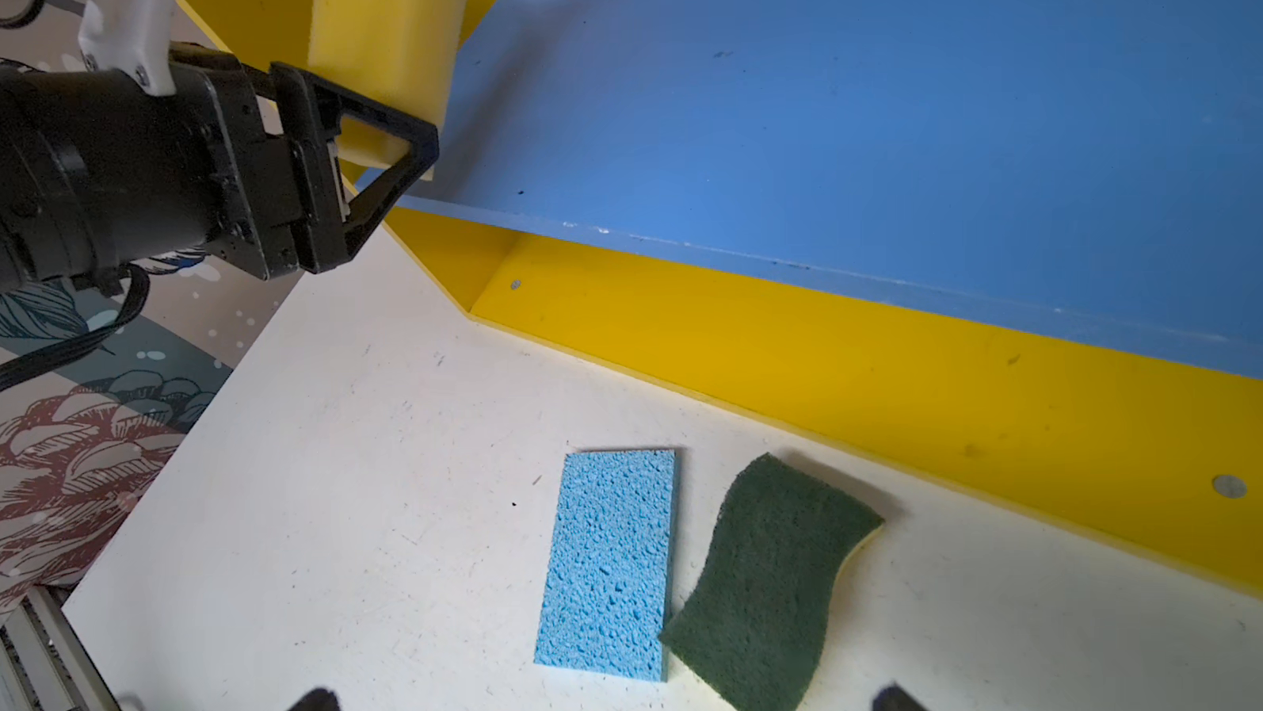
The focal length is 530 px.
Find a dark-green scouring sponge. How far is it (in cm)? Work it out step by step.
Position in the image: (748, 626)
Endpoints: (719, 693), (818, 480)
Span in the image = √((818 - 719)² + (693 - 480)²) = 235 px
Real span ≈ 10.9 cm
Distance from the camera = focal length · real span / span in the image = 530 · 10.9 / 235 = 24.6 cm
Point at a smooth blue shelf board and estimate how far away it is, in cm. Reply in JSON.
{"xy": [1044, 137], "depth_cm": 17.6}
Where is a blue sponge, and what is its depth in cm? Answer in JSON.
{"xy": [611, 544], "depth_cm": 31.3}
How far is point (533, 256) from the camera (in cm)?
45.9
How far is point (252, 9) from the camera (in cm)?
28.7
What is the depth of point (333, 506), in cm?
43.6
